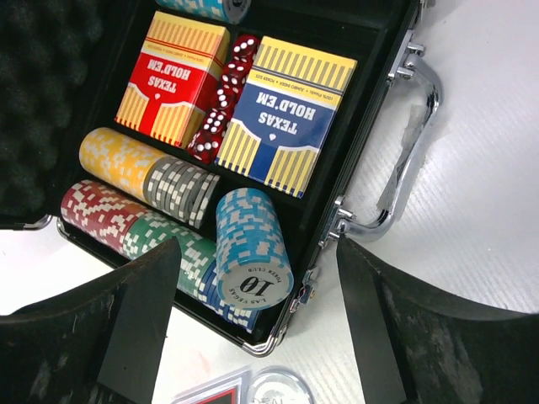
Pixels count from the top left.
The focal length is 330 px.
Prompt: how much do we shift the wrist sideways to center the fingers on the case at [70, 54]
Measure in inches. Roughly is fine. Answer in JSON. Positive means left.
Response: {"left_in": 6}

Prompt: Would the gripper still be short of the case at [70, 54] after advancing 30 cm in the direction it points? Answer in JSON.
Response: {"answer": false}

